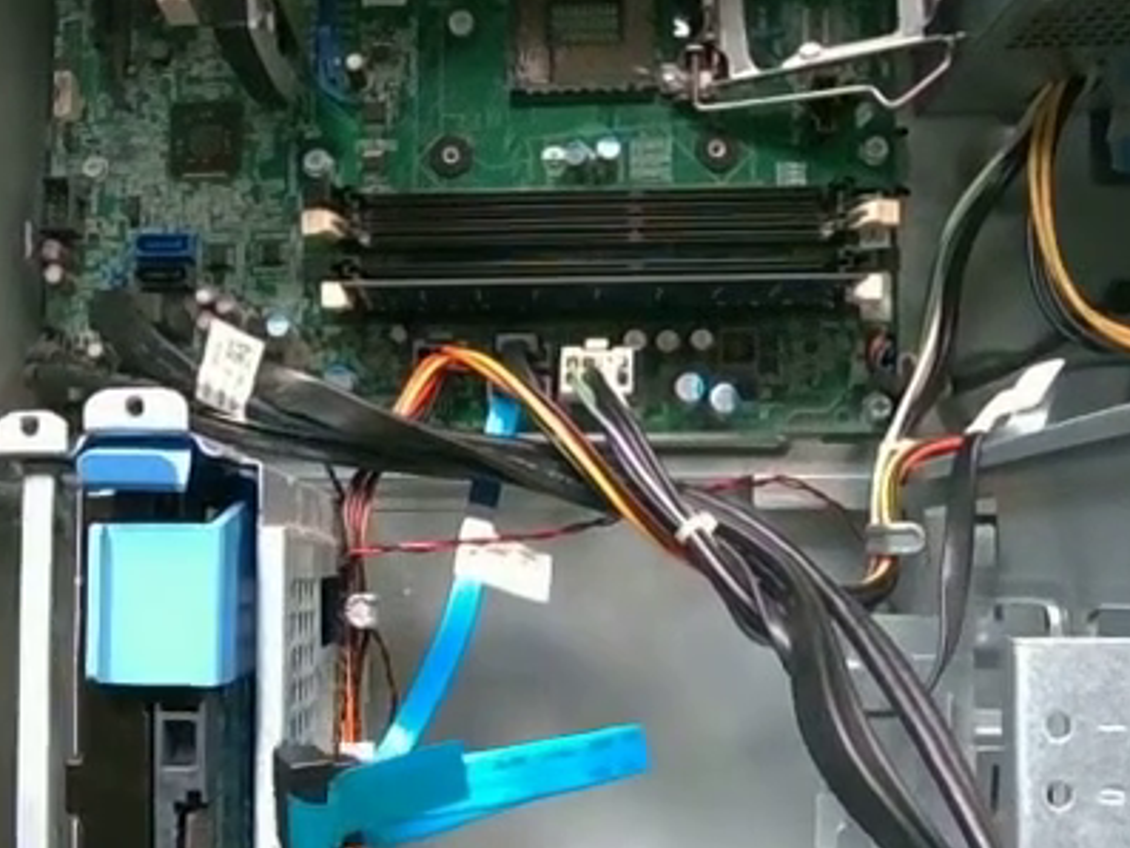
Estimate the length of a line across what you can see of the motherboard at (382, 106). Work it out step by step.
True span ≈ 24.2 cm
Endpoints: (56, 84), (902, 143)
Apparent span = √((902 − 56)² + (143 − 84)²) = 848 px
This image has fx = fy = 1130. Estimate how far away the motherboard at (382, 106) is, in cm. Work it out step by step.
Distance = focal length × true span ÷ apparent span = 1130 × 24.2 ÷ 848 = 32.2 cm
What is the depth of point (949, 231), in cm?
30.5
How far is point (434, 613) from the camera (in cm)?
33.3
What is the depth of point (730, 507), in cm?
26.6
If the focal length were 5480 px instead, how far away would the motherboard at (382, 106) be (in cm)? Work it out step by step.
Distance = focal length × true span ÷ apparent span = 5480 × 24.2 ÷ 848 = 156.4 cm
